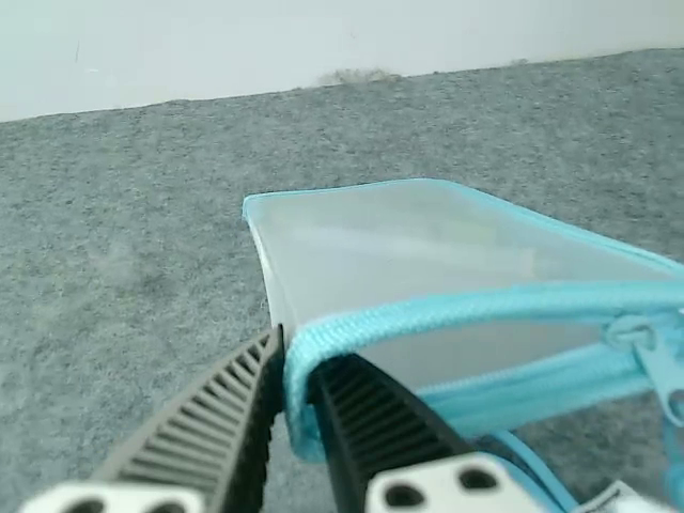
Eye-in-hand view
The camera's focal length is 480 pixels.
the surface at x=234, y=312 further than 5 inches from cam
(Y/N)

Y

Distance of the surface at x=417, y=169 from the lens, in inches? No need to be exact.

13 inches

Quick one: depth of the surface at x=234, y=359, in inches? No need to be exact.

4 inches

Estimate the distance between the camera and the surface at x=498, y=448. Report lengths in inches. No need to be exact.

8 inches

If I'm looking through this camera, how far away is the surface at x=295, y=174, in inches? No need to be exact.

14 inches

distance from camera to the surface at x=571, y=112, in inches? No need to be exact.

15 inches

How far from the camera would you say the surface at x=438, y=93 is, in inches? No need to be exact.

16 inches

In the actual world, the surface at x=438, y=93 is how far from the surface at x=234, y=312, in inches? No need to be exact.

11 inches

